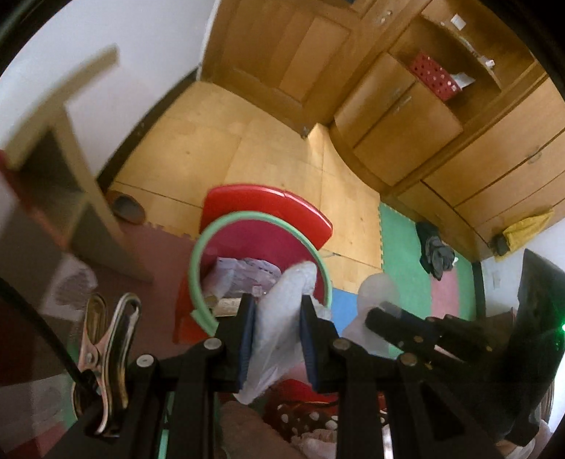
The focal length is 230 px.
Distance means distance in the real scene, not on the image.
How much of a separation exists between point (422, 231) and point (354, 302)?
0.88 metres

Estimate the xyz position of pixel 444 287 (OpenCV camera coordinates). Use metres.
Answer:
(1.295, 0.432, 1.392)

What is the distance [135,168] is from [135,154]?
3.46 inches

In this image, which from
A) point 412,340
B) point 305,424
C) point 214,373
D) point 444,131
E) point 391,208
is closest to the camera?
point 214,373

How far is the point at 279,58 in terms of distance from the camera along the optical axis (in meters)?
0.99

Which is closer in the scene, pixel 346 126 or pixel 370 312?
pixel 370 312

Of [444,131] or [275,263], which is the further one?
[444,131]

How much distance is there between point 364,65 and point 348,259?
105.7cm

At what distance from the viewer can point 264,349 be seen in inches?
3.73

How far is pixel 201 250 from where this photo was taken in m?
0.32

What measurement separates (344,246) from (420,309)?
0.72m

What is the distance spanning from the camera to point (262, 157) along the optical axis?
44.90 inches

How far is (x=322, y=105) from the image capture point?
1153mm

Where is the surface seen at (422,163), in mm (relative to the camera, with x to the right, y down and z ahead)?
(807, -391, 1071)

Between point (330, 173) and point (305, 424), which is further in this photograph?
point (330, 173)

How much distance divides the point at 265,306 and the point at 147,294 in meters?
0.75

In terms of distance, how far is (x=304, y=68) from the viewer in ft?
3.26

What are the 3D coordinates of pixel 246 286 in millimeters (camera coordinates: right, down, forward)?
(-73, 116, 443)

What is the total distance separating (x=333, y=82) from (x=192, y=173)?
0.88m

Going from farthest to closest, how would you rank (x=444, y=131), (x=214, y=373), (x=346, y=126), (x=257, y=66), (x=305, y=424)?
(x=346, y=126), (x=257, y=66), (x=444, y=131), (x=305, y=424), (x=214, y=373)

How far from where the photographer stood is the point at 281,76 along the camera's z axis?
3.563ft

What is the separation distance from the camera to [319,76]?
3.297 feet

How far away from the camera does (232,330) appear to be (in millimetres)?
84
